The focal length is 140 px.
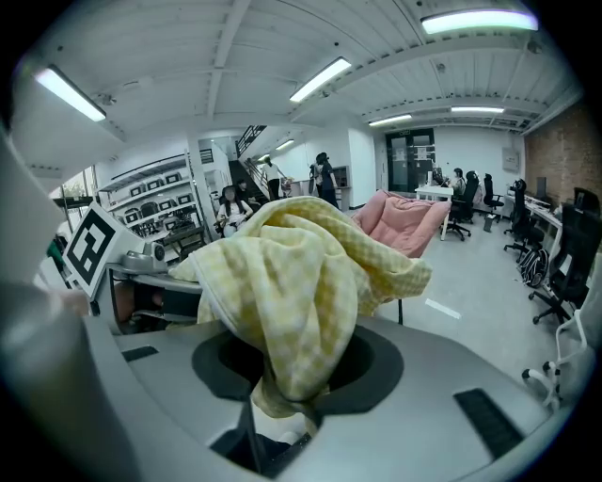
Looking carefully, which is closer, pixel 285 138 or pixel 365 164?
pixel 365 164

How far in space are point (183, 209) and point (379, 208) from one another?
3.026m

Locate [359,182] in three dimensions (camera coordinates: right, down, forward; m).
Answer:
(1.744, -1.616, 3.865)

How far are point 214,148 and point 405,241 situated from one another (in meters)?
6.456

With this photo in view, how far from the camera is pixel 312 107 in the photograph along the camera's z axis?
2.445 meters

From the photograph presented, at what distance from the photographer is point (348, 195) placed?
12.820ft

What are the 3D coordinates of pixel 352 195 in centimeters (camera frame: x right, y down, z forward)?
(146.2, -117.9, 381.0)

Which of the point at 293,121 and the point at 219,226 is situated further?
the point at 293,121

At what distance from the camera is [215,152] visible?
15.069ft

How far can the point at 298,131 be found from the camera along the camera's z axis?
435.5 centimetres

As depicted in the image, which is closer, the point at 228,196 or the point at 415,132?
the point at 228,196

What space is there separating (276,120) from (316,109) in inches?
43.02

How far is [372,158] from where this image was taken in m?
4.035

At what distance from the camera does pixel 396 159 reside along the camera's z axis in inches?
163.17

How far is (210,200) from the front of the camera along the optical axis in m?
2.717

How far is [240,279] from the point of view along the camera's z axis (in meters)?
0.076

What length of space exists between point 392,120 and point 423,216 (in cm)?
379.6

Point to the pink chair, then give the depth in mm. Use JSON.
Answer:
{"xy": [410, 217], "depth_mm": 712}
